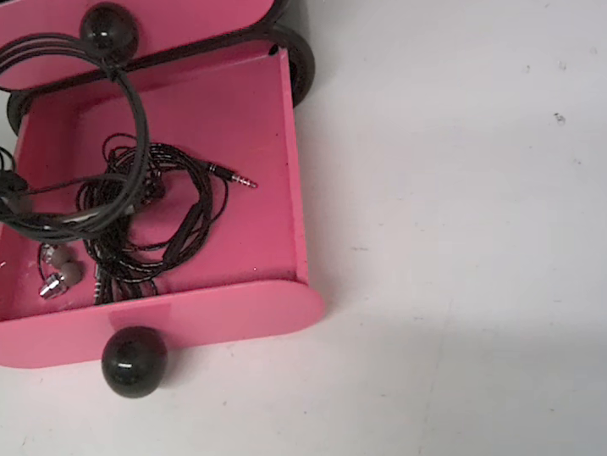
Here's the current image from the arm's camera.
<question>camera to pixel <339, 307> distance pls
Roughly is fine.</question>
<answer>11 in</answer>
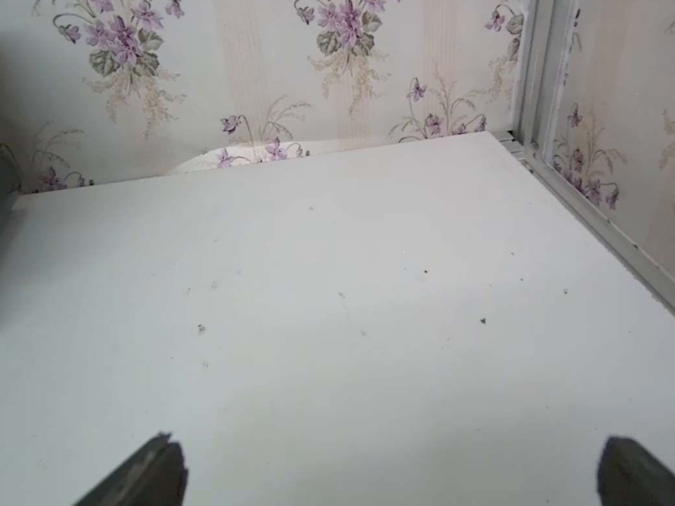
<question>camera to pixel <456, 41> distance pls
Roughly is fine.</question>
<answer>19 in</answer>
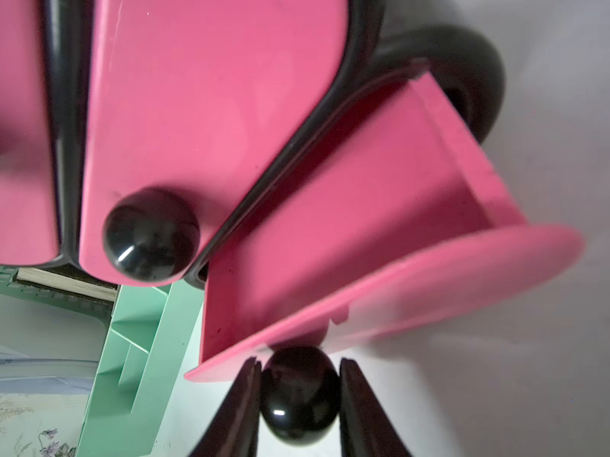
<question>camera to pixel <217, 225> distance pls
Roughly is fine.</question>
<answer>4 in</answer>
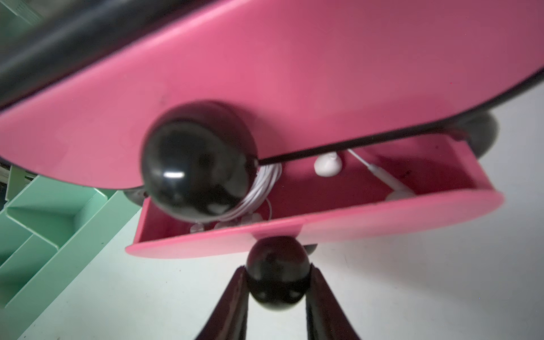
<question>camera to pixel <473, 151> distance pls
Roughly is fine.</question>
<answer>3 in</answer>
